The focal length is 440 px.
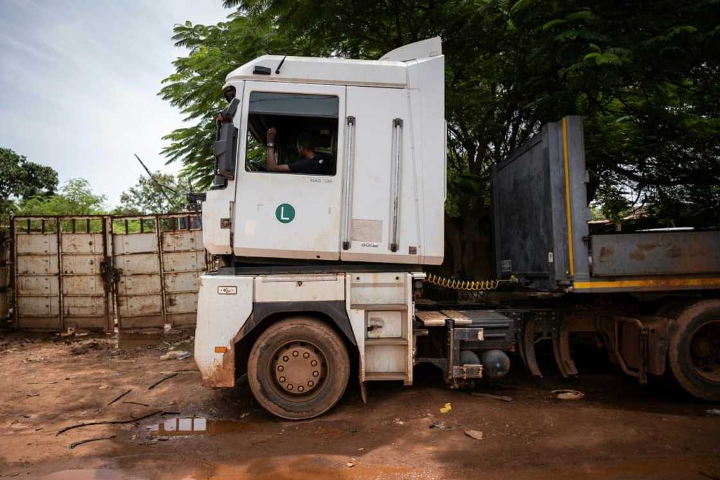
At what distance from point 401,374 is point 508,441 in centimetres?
109

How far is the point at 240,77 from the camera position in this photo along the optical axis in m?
4.27

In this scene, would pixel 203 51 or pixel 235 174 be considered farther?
pixel 203 51

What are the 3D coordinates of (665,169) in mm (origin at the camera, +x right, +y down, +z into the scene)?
(4612, -1064, 6652)

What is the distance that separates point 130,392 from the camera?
18.0ft

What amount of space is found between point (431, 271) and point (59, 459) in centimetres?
512

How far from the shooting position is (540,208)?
4844mm

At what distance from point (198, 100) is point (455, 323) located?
509cm

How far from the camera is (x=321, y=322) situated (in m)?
4.30

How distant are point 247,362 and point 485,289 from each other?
10.6ft

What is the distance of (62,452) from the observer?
380cm

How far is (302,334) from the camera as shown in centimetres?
422

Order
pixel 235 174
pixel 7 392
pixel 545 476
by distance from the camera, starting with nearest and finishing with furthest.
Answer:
pixel 545 476
pixel 235 174
pixel 7 392

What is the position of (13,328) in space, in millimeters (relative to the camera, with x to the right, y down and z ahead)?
(-7083, 1805, 8984)

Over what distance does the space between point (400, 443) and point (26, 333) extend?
28.6 ft

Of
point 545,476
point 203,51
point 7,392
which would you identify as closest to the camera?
point 545,476

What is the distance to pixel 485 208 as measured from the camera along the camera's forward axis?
7133 mm

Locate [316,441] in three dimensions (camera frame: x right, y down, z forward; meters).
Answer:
(-0.38, 1.78, 3.89)

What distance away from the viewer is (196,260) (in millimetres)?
9156

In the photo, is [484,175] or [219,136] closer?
[219,136]

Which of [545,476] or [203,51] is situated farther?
[203,51]

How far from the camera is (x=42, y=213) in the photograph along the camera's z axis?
17516mm

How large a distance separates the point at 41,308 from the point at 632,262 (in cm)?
1040
